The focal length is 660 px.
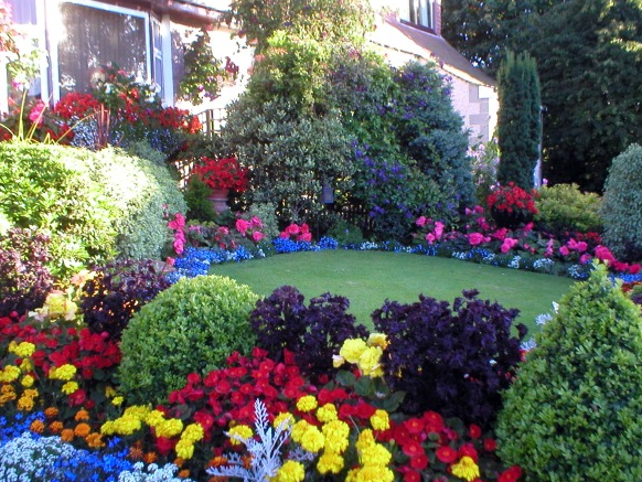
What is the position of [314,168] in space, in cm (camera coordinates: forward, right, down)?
(971, -9, -107)

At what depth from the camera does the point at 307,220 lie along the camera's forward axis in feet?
33.4

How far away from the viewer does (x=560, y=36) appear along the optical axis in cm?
2114

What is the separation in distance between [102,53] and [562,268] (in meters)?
8.11

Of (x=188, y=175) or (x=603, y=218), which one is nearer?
(x=603, y=218)

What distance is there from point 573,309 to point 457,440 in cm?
74

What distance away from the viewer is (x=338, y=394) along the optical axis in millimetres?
3029

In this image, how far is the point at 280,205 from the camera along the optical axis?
10.1 meters

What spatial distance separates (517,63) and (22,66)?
1049 centimetres

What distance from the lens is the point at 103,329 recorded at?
4.07m

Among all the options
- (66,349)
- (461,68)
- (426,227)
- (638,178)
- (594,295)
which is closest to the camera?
(594,295)

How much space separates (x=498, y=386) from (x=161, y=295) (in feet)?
6.12

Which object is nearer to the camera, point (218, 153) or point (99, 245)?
point (99, 245)

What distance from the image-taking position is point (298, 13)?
35.0 ft

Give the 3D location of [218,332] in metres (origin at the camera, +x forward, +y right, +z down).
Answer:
(3.54, -0.55, 0.49)

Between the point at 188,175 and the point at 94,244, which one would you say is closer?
the point at 94,244

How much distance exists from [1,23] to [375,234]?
5.86 meters

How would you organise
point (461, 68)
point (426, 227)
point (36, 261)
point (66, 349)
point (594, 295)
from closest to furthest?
point (594, 295), point (66, 349), point (36, 261), point (426, 227), point (461, 68)

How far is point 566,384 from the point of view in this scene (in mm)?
2497

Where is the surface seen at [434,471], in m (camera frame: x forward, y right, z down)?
(2.64, 0.45, 0.92)

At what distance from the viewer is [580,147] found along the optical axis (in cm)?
2125

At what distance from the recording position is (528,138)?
14377 millimetres

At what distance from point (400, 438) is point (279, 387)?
2.61 ft
